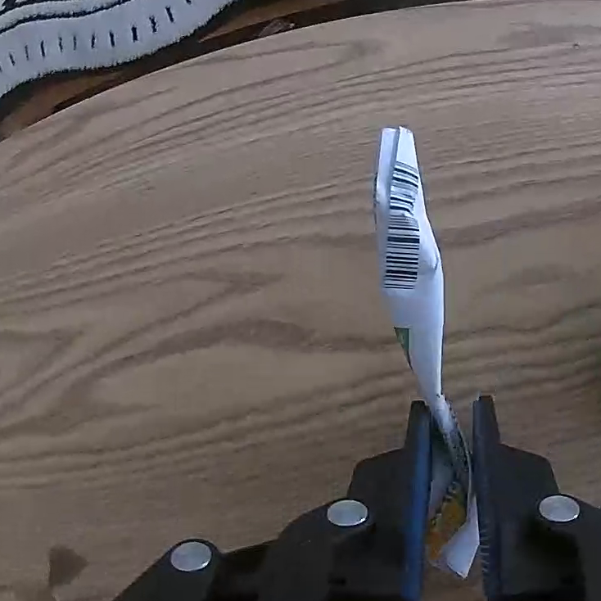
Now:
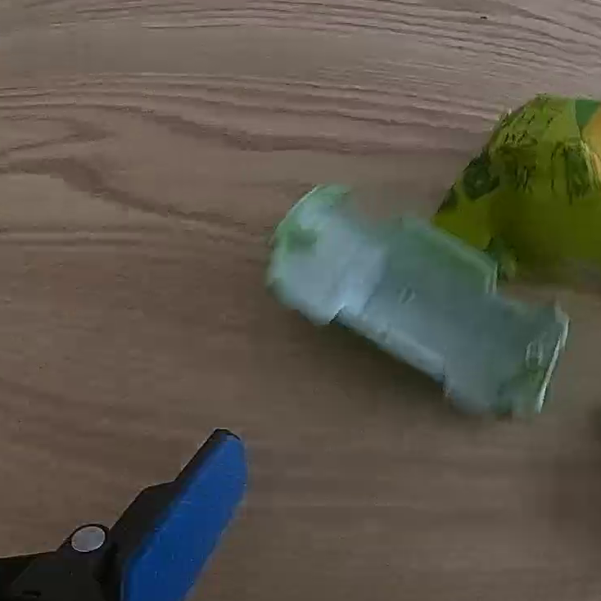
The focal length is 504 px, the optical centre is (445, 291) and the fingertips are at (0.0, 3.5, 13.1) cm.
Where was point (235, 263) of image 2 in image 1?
[518, 373]
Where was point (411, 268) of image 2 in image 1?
out of view
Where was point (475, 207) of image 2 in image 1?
out of view
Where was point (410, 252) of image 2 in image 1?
out of view
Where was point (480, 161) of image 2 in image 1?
out of view
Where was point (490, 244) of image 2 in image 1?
out of view
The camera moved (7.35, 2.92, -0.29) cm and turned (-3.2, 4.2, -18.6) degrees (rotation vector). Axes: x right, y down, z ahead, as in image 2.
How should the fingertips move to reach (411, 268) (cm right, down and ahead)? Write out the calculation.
Match in image 1: out of view, so can't triangulate
Depth ≈ 13.6 cm
Right of the camera = (x - centre x) * depth / focal length = (411 - 445) * 13.6 / 504 = -0.9 cm
Down from the camera = (y - centre y) * depth / focal length = (268 - 291) * 13.6 / 504 = -0.6 cm
Offset = (right, down, depth) - fingertips = (-0.9, -0.6, 13.6) - (0.0, 3.5, 13.1) = (-0.9, -4.1, 0.5) cm
Between the fingers? no
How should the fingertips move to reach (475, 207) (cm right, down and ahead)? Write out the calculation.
Match in image 1: out of view, so can't triangulate
Depth ≈ 14.3 cm
Right of the camera = (x - centre x) * depth / focal length = (475 - 445) * 14.3 / 504 = 0.9 cm
Down from the camera = (y - centre y) * depth / focal length = (207 - 291) * 14.3 / 504 = -2.4 cm
Offset = (right, down, depth) - fingertips = (0.9, -2.4, 14.3) - (0.0, 3.5, 13.1) = (0.9, -5.9, 1.2) cm
Between the fingers? no
